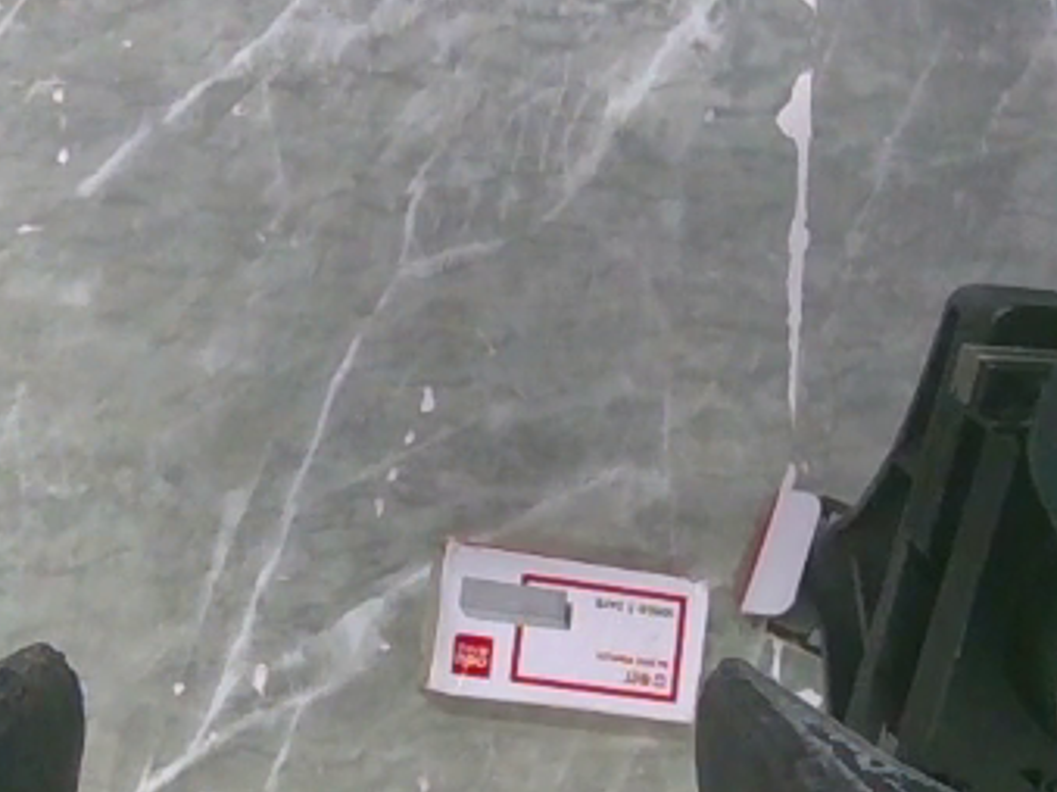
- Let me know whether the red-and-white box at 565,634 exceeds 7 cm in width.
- no
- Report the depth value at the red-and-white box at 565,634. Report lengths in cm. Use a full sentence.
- The camera sees the red-and-white box at 565,634 at a depth of 33.5 cm.
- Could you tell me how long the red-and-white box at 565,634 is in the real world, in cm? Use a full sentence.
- The object referred to as the red-and-white box at 565,634 is roughly 6.8 cm long.
